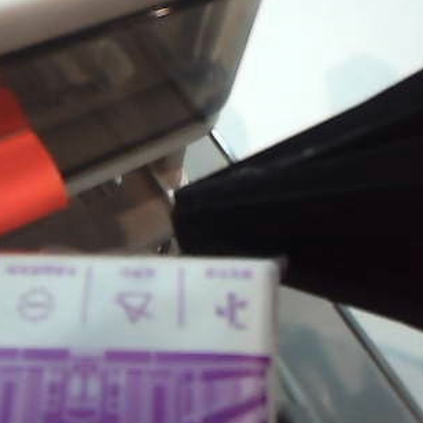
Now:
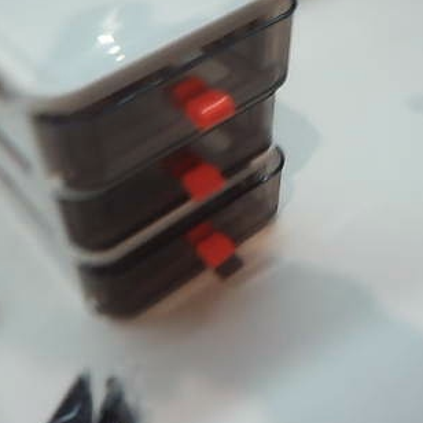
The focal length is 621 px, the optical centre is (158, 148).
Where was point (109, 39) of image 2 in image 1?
out of view
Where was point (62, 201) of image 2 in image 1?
out of view
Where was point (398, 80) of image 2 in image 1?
out of view
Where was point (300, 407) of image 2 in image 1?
out of view
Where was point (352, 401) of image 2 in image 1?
out of view
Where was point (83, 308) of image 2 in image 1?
out of view
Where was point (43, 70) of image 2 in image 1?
out of view
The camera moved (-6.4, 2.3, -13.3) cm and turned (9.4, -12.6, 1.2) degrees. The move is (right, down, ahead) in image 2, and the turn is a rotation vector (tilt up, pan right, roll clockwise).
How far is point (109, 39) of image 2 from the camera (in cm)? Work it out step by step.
Same point in image 1: out of view, so can't triangulate
Estimated depth ≈ 25.7 cm
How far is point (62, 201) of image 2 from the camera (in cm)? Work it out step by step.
Same point in image 1: out of view, so can't triangulate
Estimated depth ≈ 28.4 cm
